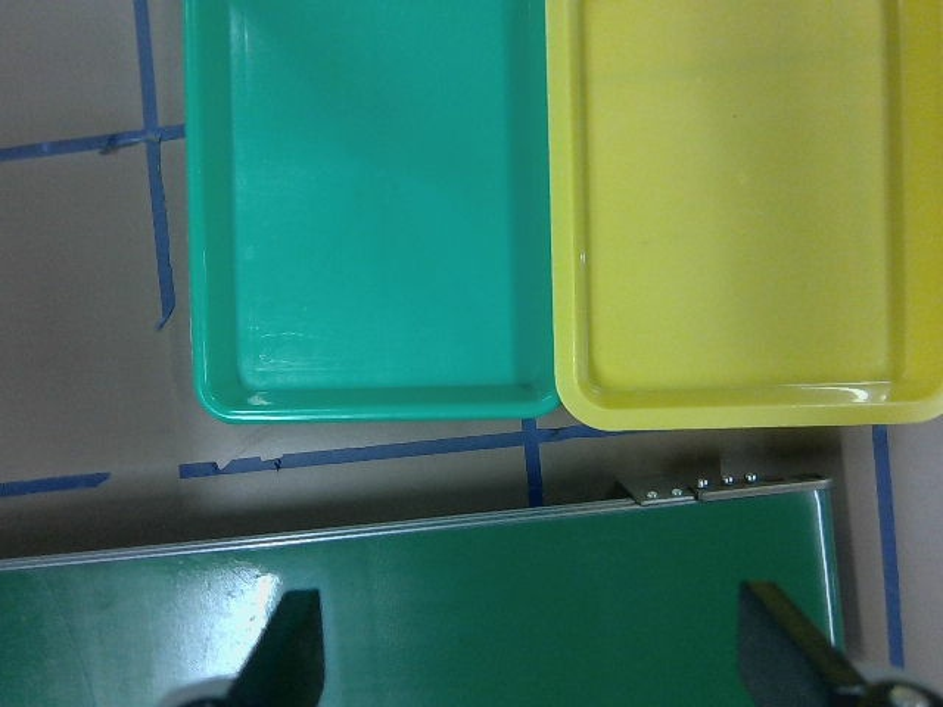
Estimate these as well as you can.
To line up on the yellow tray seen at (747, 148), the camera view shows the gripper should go up.
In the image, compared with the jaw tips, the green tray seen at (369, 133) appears higher.
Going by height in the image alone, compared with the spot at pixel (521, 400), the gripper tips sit lower.
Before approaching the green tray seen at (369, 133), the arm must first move 86 mm left and 174 mm up.
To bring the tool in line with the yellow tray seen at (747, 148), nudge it right.
